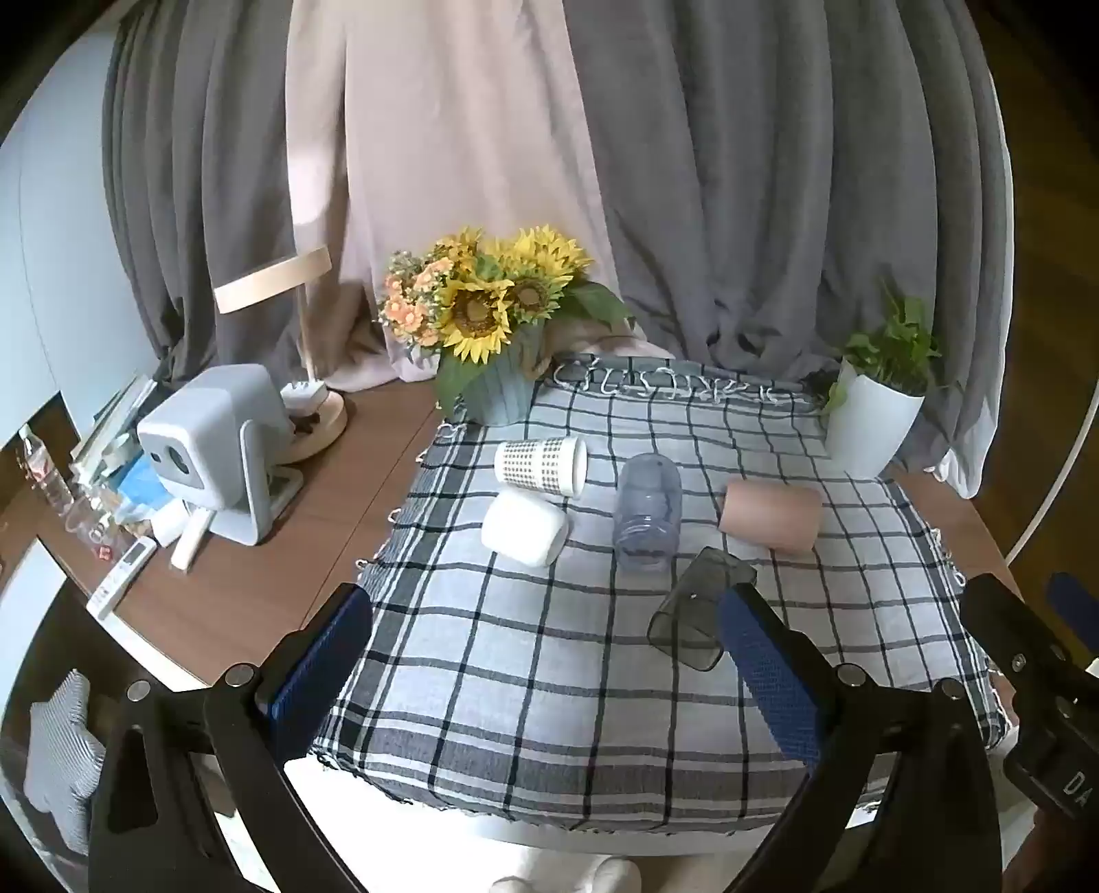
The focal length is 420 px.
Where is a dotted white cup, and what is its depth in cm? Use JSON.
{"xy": [541, 466], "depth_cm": 45.4}
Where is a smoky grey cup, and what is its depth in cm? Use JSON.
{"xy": [694, 612], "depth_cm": 35.6}
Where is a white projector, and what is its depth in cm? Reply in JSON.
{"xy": [213, 454], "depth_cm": 34.1}
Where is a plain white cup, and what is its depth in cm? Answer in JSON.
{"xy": [524, 527], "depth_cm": 37.8}
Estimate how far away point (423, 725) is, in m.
0.279
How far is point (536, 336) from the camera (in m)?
0.526
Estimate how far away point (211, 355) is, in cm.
74.0
